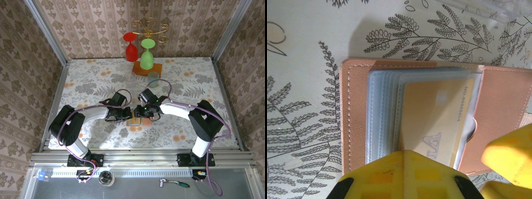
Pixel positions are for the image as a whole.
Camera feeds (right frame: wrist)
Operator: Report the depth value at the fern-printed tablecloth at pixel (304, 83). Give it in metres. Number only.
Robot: 0.068
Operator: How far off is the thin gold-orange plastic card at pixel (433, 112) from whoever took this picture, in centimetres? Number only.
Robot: 9.5
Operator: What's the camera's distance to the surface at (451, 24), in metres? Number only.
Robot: 0.102
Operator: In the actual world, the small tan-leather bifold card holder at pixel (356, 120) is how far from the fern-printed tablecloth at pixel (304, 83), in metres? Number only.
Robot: 0.028
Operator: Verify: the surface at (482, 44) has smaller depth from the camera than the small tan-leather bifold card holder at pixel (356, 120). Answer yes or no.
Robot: No.
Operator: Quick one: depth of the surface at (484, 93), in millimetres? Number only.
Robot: 125
